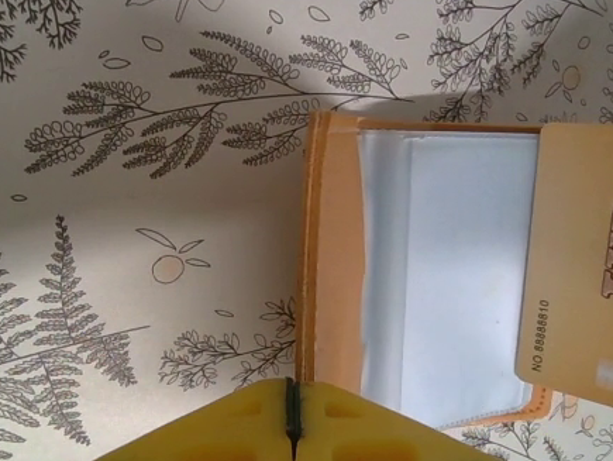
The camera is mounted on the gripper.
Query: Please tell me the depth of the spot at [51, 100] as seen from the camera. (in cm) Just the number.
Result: 12.5
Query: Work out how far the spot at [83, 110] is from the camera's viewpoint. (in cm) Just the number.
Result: 12.8
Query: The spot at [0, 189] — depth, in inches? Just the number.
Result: 4.9
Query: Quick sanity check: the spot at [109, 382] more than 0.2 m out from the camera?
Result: No.
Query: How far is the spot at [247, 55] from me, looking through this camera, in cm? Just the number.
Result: 14.5
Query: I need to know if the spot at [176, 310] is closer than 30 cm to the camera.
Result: Yes.
